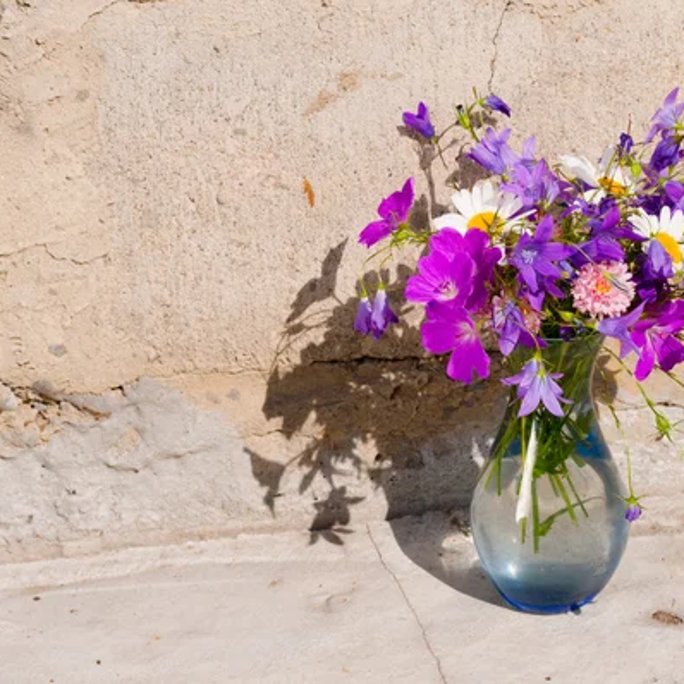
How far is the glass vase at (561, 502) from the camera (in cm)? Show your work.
Opposite edges: (553, 350), (598, 594)
Physical size ≈ 14.8 cm
Size in pixels = √((598 - 553)² + (594 - 350)²) = 248 px
Focal length ≈ 2690 px
Depth = focal length × physical size / size in pixels = 2690 × 14.8 / 248 = 160.5 cm
